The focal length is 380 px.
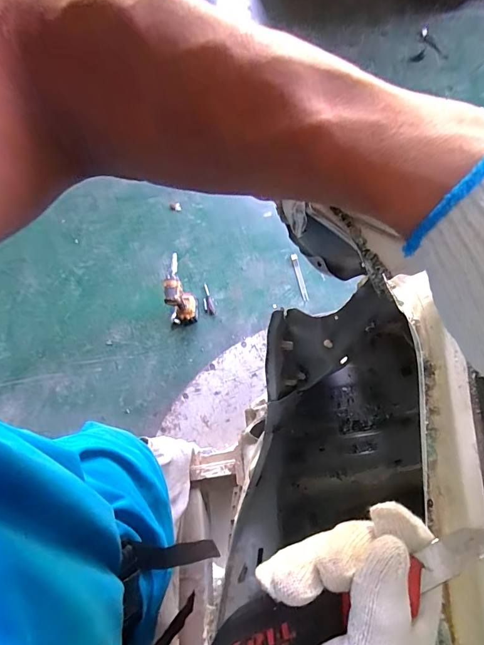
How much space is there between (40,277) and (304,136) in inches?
76.32

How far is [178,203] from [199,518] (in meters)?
1.498

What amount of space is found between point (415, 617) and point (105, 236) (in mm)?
1978

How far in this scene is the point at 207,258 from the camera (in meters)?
1.870

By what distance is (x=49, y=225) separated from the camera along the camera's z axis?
6.375ft

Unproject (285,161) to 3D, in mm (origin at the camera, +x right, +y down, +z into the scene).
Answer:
(22, -69, 182)

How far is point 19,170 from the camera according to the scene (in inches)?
8.69

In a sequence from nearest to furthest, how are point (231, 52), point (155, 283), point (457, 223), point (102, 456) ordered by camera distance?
point (457, 223), point (231, 52), point (102, 456), point (155, 283)

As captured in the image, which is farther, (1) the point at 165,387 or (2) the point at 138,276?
(2) the point at 138,276

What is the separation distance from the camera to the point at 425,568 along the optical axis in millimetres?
168

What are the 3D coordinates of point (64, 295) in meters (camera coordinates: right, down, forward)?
(-0.742, -0.085, 1.860)

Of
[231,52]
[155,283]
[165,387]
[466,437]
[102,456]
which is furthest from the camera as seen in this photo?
[155,283]

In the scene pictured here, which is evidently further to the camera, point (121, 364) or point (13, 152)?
point (121, 364)

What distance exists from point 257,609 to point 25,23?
29.4 centimetres

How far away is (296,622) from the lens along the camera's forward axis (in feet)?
0.551

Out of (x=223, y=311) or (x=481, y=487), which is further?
(x=223, y=311)

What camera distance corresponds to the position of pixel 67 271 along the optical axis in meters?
1.881

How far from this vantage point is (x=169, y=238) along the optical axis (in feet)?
6.300

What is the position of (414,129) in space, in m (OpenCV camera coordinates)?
(0.066, -0.070, 0.146)

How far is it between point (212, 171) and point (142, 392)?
1544 millimetres

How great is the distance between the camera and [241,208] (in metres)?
1.904

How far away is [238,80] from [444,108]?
0.082m

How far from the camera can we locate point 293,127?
16.1 centimetres
